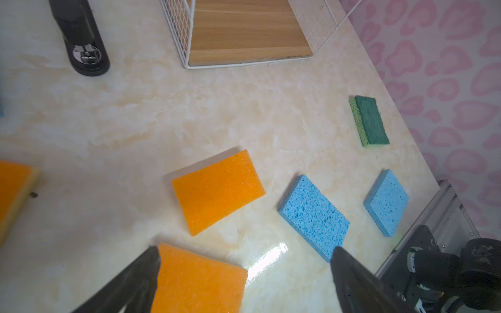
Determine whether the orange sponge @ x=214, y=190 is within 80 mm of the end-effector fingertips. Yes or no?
no

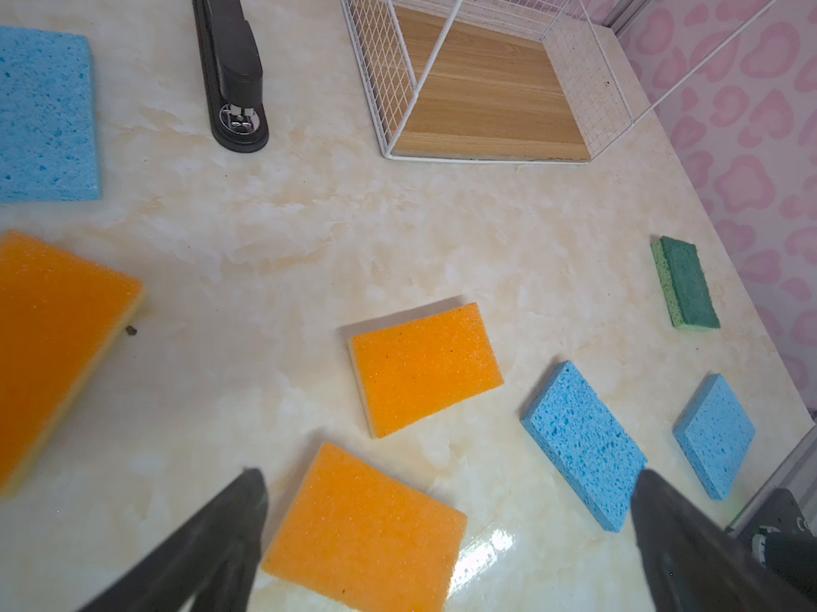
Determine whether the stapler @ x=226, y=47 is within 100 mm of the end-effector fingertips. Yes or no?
no

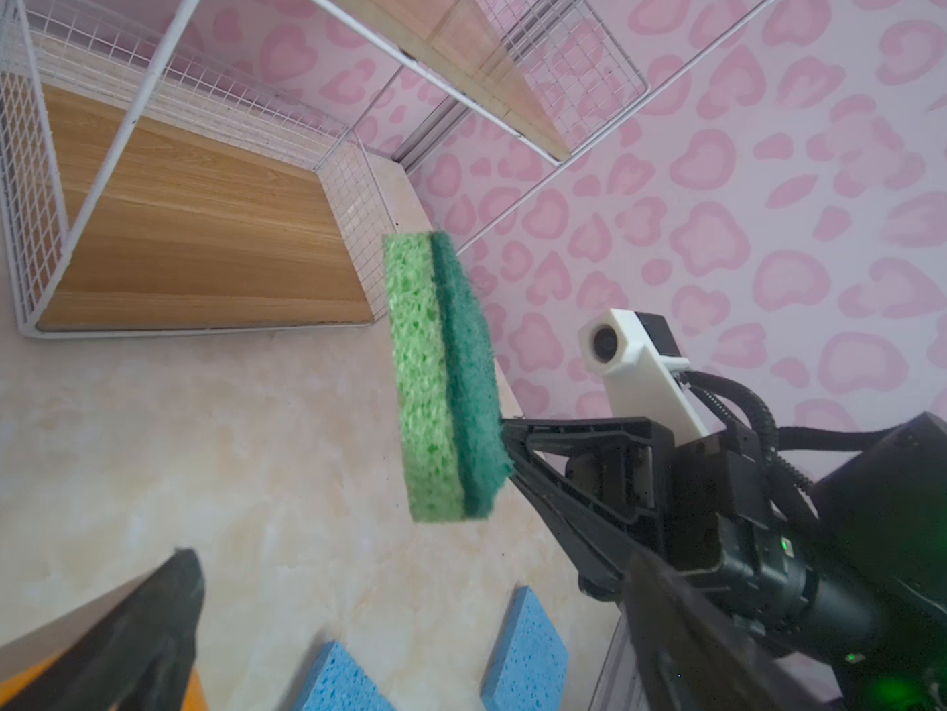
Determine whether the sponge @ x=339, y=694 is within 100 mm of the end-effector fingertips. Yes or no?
no

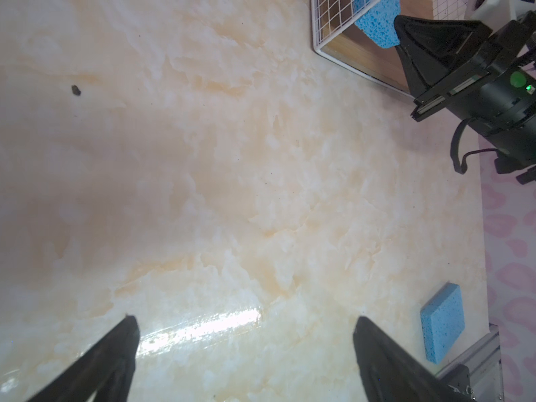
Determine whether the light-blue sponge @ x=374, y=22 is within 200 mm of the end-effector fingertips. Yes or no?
no

